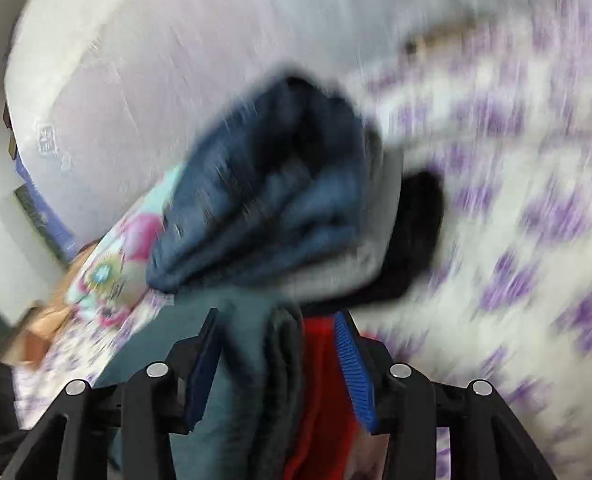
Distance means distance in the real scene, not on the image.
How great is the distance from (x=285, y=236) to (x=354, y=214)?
0.151 ft

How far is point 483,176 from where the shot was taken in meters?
0.239

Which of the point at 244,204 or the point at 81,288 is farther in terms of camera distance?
the point at 81,288

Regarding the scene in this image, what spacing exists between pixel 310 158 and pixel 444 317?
0.441 ft

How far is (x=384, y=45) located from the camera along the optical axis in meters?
0.360

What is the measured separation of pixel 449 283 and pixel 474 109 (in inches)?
9.20

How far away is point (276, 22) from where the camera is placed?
394 mm

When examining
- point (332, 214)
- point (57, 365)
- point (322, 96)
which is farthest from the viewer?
point (57, 365)

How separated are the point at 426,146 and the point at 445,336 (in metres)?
0.235

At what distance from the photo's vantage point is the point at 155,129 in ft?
2.044

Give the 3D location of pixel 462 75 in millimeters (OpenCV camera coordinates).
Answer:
(239, -233, 306)

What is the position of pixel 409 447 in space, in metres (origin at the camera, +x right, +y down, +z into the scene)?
(0.026, 0.045, 0.047)

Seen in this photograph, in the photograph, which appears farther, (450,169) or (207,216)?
(450,169)

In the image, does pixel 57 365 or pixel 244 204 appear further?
pixel 57 365

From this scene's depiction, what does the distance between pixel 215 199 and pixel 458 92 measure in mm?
339

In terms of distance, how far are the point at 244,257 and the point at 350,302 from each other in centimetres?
8.4

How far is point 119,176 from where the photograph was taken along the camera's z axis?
0.737m

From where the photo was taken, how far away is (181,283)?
0.226m

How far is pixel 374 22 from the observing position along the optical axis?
0.338 meters

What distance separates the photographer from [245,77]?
496mm

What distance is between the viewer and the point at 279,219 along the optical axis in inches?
6.96

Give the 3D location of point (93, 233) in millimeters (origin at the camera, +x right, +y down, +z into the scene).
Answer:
(-785, -29, 916)

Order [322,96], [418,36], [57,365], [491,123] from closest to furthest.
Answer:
1. [322,96]
2. [491,123]
3. [418,36]
4. [57,365]
